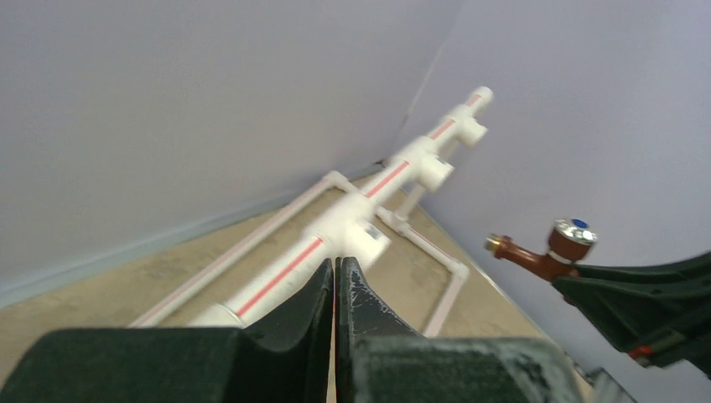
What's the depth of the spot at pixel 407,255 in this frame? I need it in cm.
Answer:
83.0 cm.
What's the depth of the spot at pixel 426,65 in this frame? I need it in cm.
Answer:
84.4 cm.
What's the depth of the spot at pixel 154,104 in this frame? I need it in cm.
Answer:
45.3 cm.
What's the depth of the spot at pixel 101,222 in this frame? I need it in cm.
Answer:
53.5 cm.
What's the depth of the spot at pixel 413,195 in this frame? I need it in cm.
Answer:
78.9 cm.
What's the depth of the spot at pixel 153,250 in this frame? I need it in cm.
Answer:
62.7 cm.
